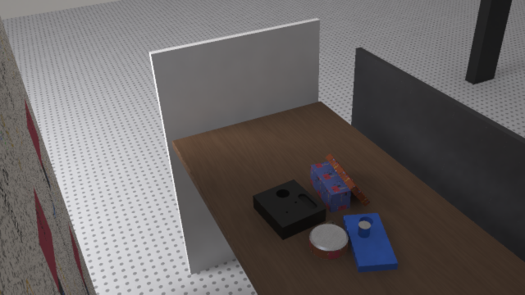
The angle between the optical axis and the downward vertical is 57°.
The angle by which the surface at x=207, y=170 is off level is 0°.
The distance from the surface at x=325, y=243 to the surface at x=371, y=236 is 4.5 in.
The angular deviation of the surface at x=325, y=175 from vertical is 89°.
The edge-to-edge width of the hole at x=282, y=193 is 1.3 in.
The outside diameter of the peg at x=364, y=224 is 1.0 in.
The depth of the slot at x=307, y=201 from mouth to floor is 0.3 in.
